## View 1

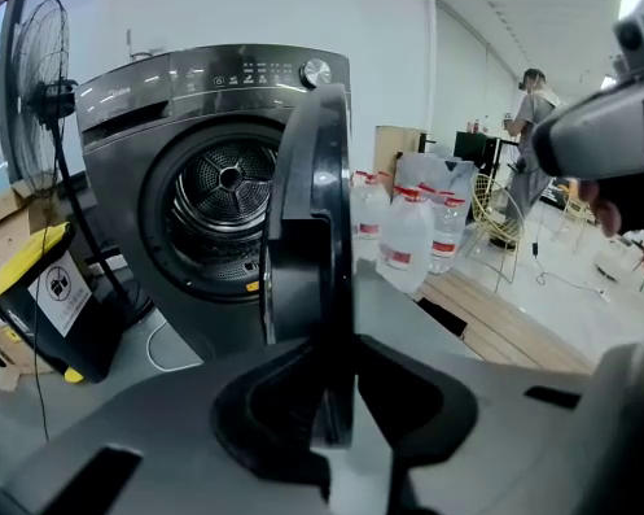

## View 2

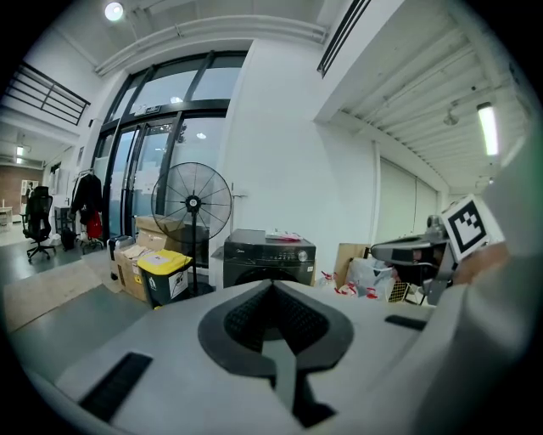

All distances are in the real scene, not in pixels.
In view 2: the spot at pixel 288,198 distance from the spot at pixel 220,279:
130.0 centimeters
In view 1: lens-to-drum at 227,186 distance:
78.6 centimeters
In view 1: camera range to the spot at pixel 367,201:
104.9 centimeters
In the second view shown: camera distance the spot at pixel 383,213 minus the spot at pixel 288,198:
24.8 centimeters
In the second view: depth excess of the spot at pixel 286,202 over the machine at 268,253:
77.8 centimeters
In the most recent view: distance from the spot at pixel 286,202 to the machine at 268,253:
90.0 centimeters
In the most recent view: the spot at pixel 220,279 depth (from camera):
139.7 centimeters
